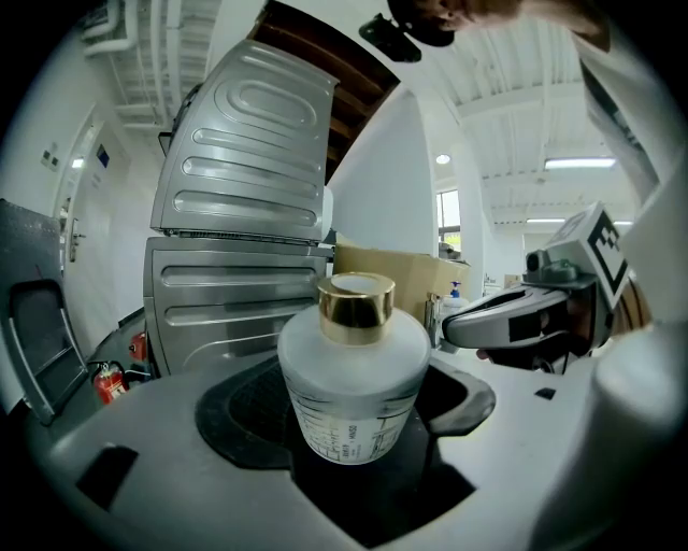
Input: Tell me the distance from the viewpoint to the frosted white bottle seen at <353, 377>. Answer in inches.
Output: Approximately 2.2 in.
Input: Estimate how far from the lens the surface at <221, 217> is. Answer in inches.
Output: Approximately 12.7 in.
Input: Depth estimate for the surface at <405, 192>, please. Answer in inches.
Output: Approximately 44.0 in.
